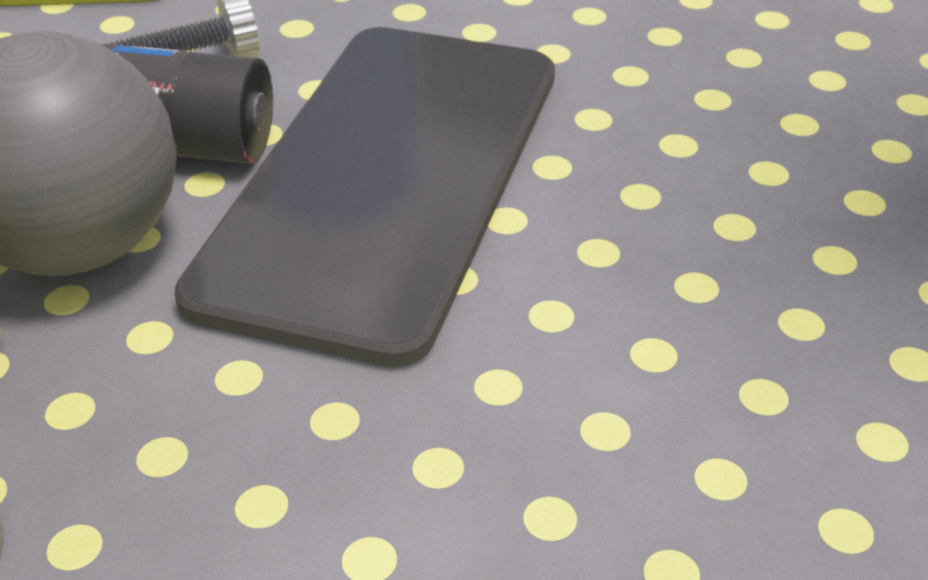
The camera's distance to the bolt seen at (x=208, y=33) comes out to 16.2 in.
The distance from the camera to the phone seen at (x=373, y=199) is 13.8 in.
The picture puts the ball seen at (x=77, y=154) at a depth of 11.7 in.
In this photo, of the spot at (x=266, y=287) and the spot at (x=478, y=16), the more distant one is the spot at (x=478, y=16).
From the camera's viewpoint, the closer of the spot at (x=390, y=167) and the spot at (x=115, y=226) is the spot at (x=115, y=226).
From the ball seen at (x=77, y=154) to the bolt seen at (x=208, y=33) it is 5.0 in.
The z-distance from the camera to the spot at (x=757, y=269) is 13.4 in.
